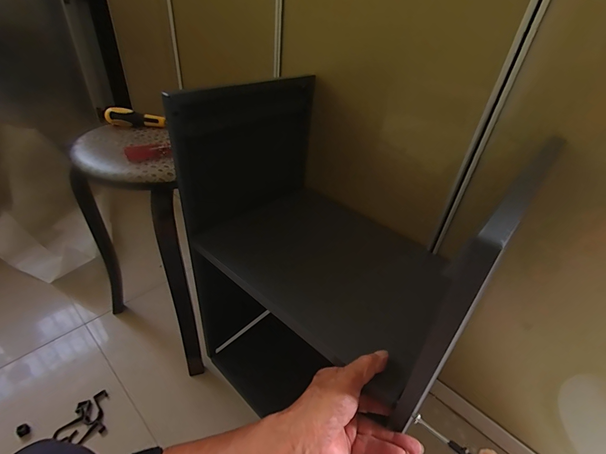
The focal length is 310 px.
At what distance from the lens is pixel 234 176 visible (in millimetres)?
529

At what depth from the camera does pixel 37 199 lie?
3.081 ft

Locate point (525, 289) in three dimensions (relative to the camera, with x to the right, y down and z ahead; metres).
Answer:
(0.642, 0.181, 0.892)

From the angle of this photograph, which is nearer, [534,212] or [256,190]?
[256,190]

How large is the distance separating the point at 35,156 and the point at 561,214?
1.879 m

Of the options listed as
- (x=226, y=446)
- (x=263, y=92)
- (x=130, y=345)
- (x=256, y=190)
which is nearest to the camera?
(x=226, y=446)

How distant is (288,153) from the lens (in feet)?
1.911

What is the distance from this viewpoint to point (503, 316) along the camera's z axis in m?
0.897

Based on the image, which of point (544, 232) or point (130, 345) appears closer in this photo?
point (130, 345)

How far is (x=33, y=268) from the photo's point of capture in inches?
35.36

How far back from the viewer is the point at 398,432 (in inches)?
12.33

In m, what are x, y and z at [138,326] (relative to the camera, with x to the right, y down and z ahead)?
(-0.416, 0.252, 0.781)

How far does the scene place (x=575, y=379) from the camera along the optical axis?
2.354 feet

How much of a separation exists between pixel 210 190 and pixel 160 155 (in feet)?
0.330

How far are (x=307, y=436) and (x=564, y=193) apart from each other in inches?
39.82

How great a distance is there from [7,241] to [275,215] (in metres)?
0.832

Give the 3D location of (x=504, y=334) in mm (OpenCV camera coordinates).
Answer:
(572, 305, 877)

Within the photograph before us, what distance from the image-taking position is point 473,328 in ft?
3.045

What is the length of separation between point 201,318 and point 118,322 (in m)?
0.276

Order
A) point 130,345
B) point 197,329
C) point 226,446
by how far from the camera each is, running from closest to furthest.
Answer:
point 226,446 < point 197,329 < point 130,345

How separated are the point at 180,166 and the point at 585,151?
3.435ft

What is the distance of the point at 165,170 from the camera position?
0.470 meters

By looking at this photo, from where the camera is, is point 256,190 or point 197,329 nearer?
point 256,190
